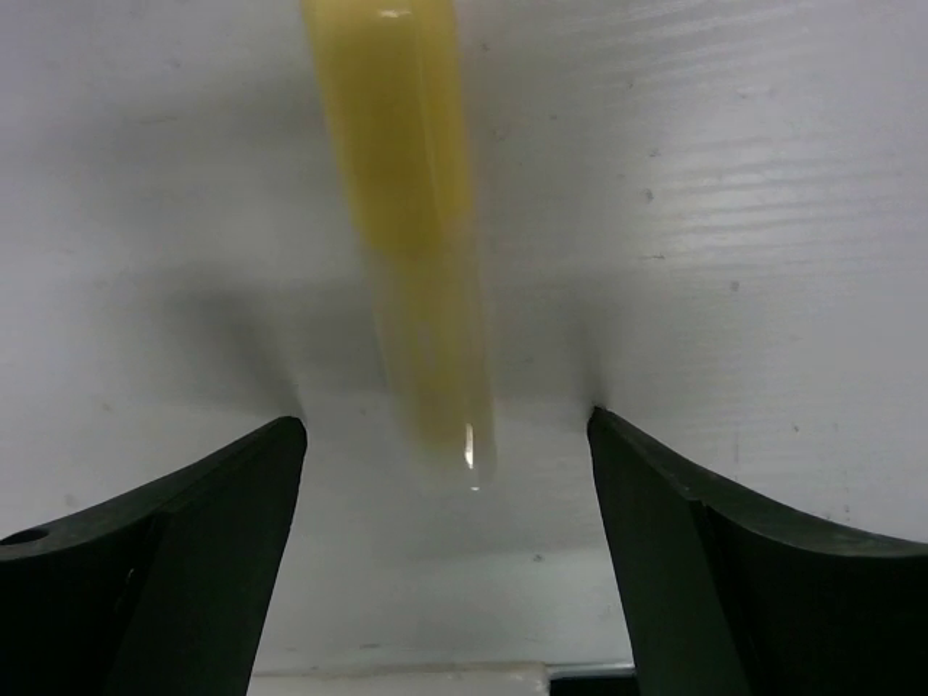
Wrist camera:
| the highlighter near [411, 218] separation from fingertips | 6 centimeters. |
